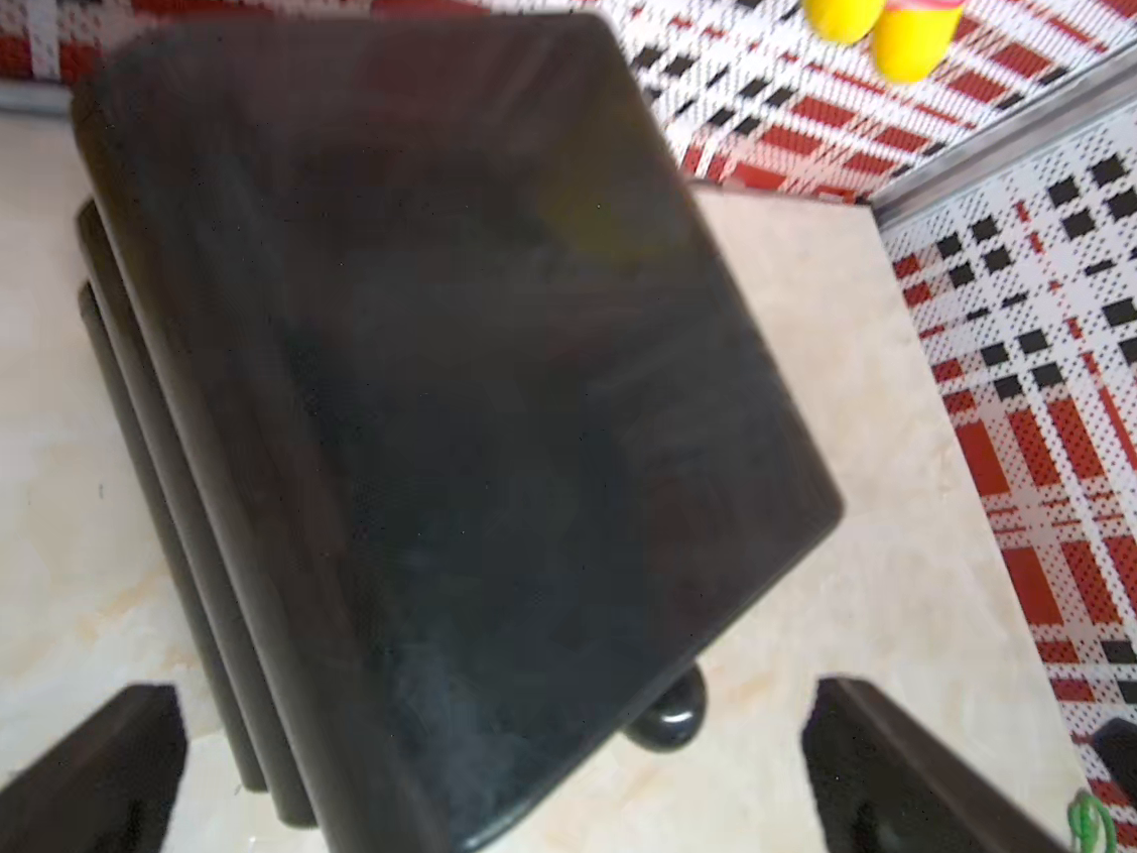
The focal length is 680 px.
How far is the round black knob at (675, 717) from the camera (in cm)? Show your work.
Real span ~ 2.4 cm
Edges: (643, 747), (706, 689)
Apparent span = sqrt((706 - 643)**2 + (747 - 689)**2) = 86 px
Distance from the camera = focal length * real span / apparent span = 680 * 2.4 / 86 = 19.0 cm
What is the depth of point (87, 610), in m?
0.268
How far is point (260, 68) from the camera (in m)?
0.177
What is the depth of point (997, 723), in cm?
51.3
